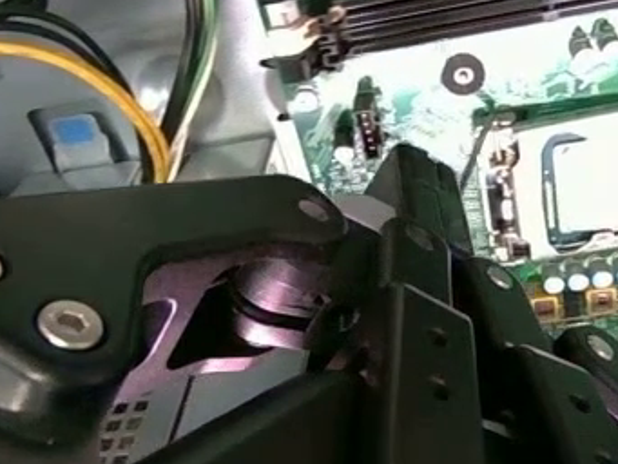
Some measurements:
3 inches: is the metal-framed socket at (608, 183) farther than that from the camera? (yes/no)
yes

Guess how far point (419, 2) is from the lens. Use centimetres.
17.8 centimetres

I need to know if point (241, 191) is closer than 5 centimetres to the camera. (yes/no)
no

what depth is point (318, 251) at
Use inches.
4.3 inches

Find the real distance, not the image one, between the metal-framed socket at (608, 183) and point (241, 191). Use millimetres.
131 millimetres

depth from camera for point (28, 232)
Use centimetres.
8.3 centimetres

